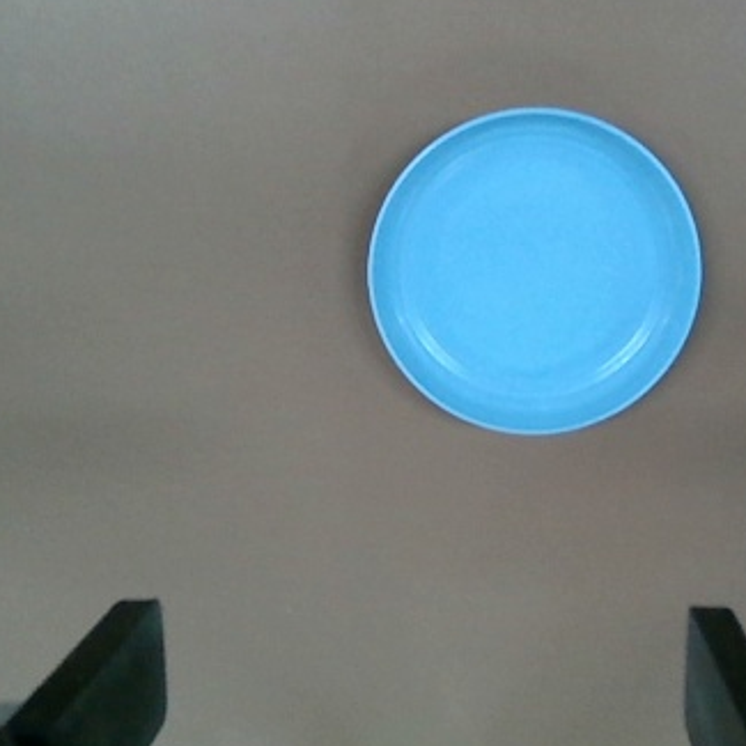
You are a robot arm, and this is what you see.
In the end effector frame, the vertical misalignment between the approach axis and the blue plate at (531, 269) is 3.6 cm up.
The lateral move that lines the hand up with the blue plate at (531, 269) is 3.8 cm right.
